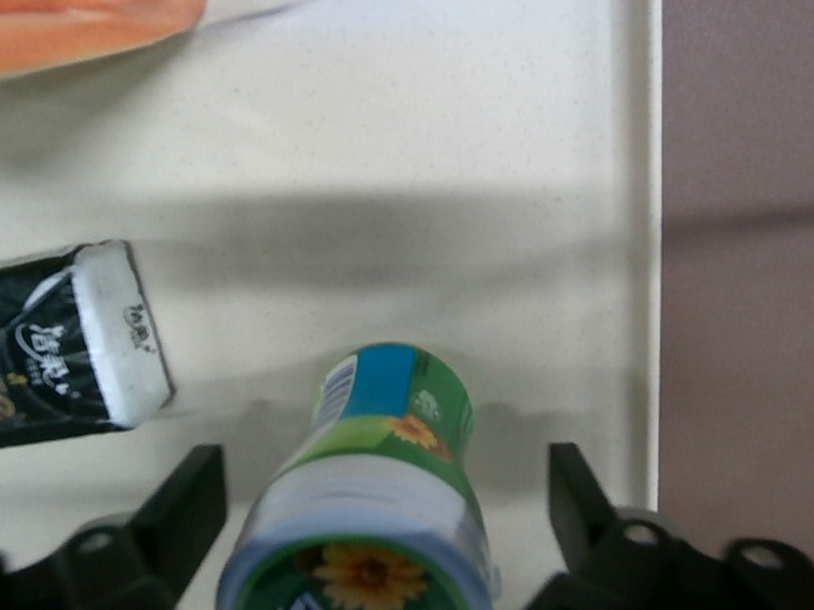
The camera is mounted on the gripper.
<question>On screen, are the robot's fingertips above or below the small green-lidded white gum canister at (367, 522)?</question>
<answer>Above.</answer>
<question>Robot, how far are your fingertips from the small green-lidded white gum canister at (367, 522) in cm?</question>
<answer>Roughly 5.1 cm.</answer>
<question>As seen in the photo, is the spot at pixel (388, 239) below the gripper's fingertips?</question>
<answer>No.</answer>
